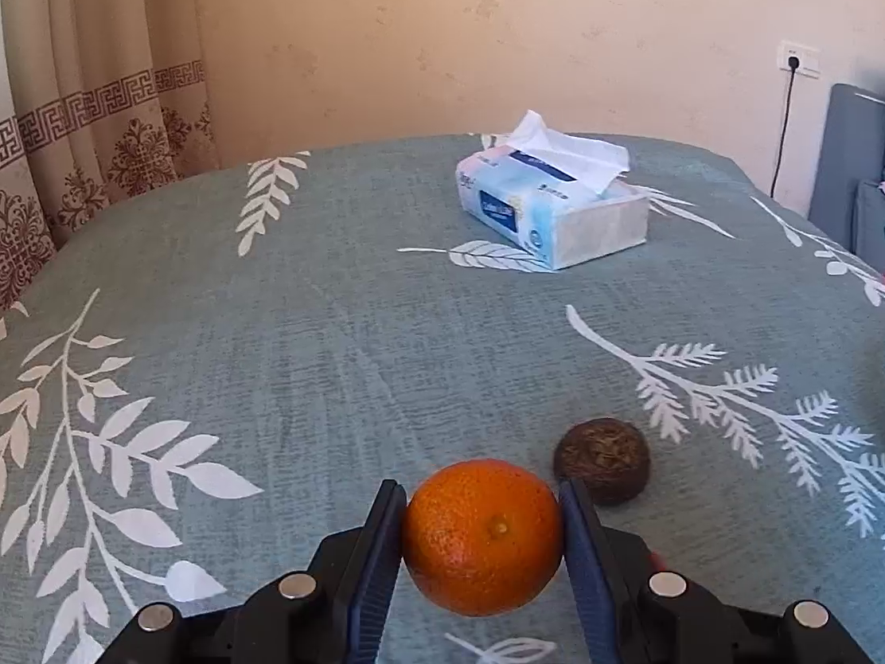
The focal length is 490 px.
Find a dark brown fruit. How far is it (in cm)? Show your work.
Pixel: (601, 461)
Edges: (565, 432), (646, 486)
Span in pixels = sqrt((646 - 565)^2 + (486 - 432)^2) = 97 px
Actual span: about 4.0 cm
Distance = focal length * actual span / span in pixels = 490 * 4.0 / 97 = 20.2 cm
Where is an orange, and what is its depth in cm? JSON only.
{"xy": [482, 537], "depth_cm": 10.3}
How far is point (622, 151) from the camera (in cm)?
30.2
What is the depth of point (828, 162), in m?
1.169
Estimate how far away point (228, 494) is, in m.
0.191
